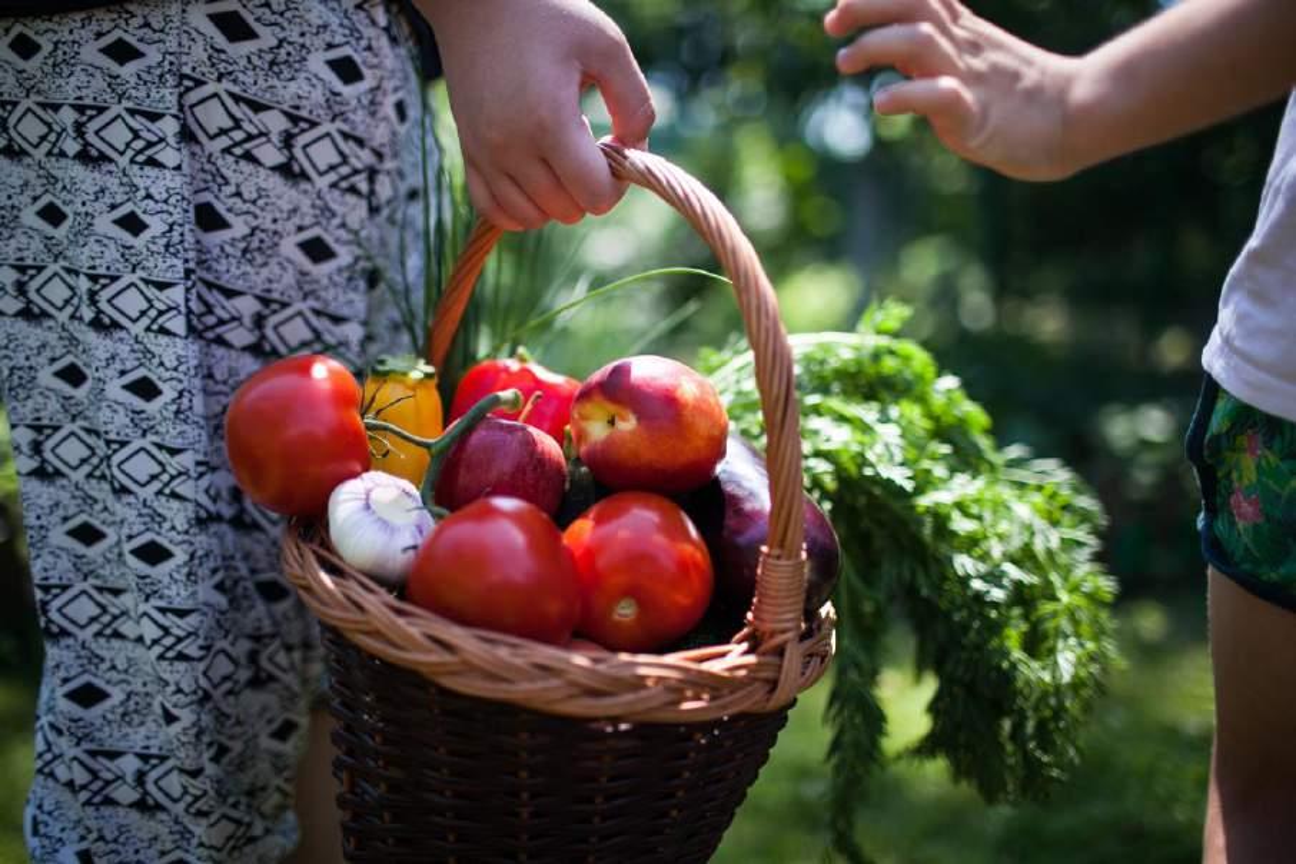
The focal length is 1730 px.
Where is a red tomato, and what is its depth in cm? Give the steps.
Location: (498, 571)
Edge pixels: (421, 545), (580, 598)
Size in pixels = sqrt((580 - 421)^2 + (598 - 545)^2) = 168 px
True size ≈ 7.1 cm
Distance from the camera = focal length * true size / size in pixels = 1730 * 7.1 / 168 = 73.1 cm
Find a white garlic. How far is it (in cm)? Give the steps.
Location: (378, 525)
Edge pixels: (361, 475), (398, 585)
Size in pixels = sqrt((398 - 361)^2 + (585 - 475)^2) = 116 px
True size ≈ 5.2 cm
Distance from the camera = focal length * true size / size in pixels = 1730 * 5.2 / 116 = 77.6 cm
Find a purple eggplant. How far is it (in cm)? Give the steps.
Location: (750, 529)
Edge pixels: (713, 479), (820, 605)
Size in pixels = sqrt((820 - 713)^2 + (605 - 479)^2) = 165 px
True size ≈ 7.8 cm
Distance from the camera = focal length * true size / size in pixels = 1730 * 7.8 / 165 = 81.8 cm
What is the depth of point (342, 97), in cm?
86.5
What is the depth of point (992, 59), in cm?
85.4
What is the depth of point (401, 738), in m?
0.740
